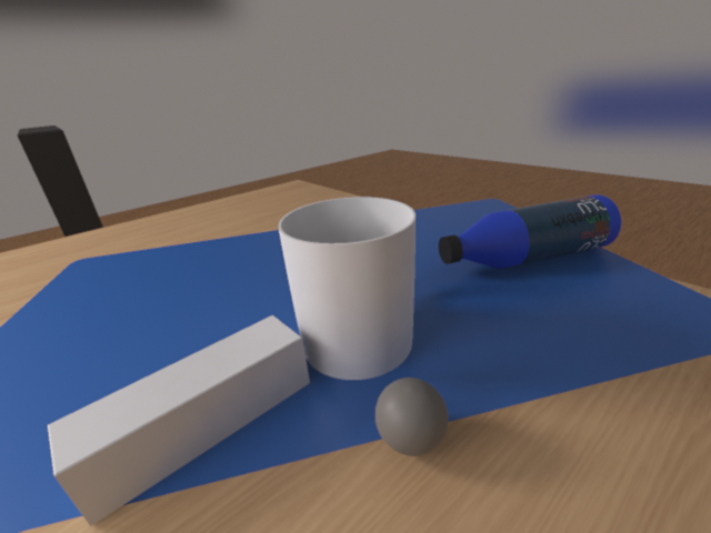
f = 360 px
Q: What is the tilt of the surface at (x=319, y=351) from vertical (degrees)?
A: 2
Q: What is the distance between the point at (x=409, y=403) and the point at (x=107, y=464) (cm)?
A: 16.1
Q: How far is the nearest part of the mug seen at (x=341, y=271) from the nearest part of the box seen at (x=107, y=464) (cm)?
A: 1.1
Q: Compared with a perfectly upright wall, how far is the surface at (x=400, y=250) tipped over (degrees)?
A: 0
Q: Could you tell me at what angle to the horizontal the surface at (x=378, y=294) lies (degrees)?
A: 89
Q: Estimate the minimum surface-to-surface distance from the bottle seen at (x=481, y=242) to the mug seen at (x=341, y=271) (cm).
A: 7.0
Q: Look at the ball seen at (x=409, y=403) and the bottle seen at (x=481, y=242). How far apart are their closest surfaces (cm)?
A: 17.9
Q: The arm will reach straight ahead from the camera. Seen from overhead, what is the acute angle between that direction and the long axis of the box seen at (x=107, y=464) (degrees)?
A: 50
